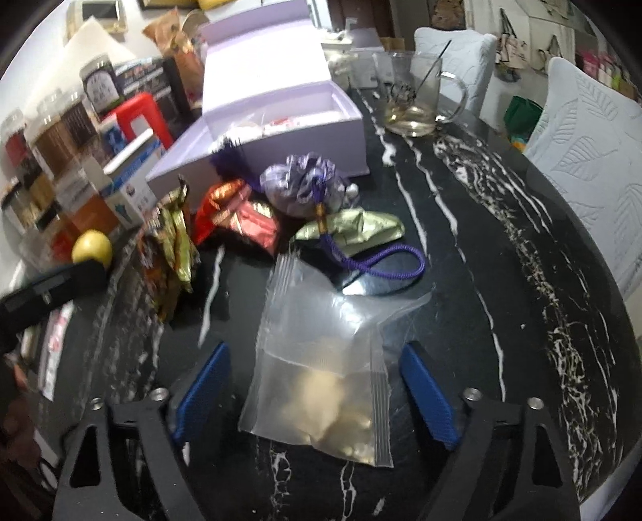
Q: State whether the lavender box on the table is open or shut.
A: The lavender box is open with its lid raised.
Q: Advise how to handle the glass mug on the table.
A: Grip it gently by the handle or sides and keep it upright, since glass can break and there is a utensil inside.
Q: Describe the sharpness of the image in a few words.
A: Slightly soft and hazy
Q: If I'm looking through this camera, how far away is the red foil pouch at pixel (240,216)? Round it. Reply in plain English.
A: It's about 0.17 m away.
